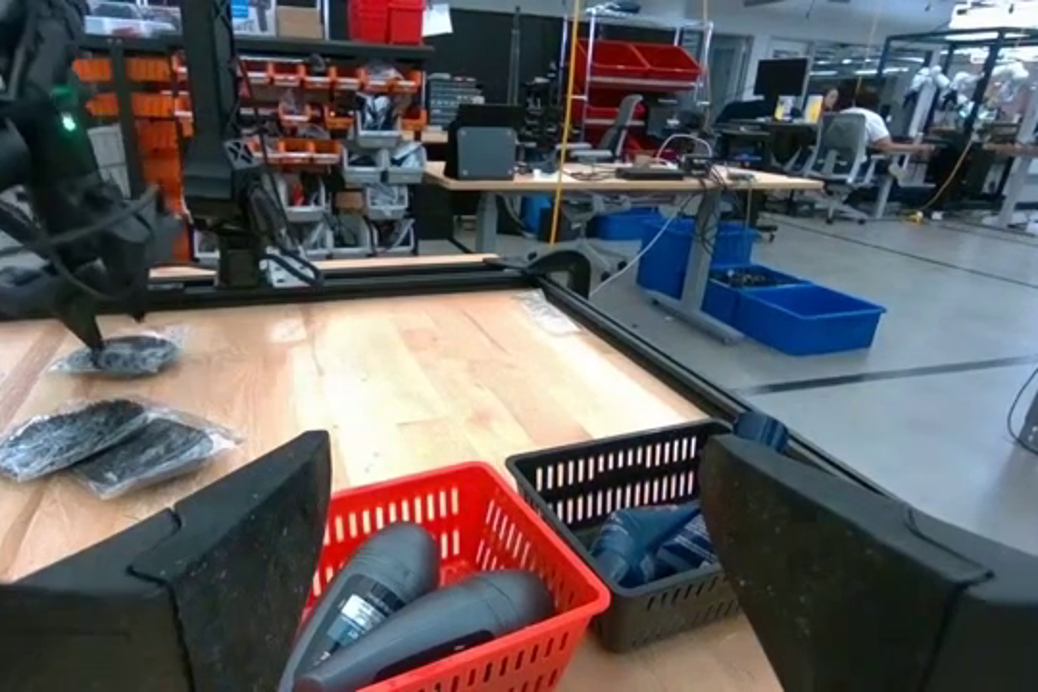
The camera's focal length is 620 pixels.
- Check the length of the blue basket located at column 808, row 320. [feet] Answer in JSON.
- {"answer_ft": 2.1}
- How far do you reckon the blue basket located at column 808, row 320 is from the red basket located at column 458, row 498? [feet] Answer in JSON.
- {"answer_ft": 9.6}
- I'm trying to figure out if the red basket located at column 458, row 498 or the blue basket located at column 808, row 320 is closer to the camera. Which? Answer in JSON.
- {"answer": "red basket"}
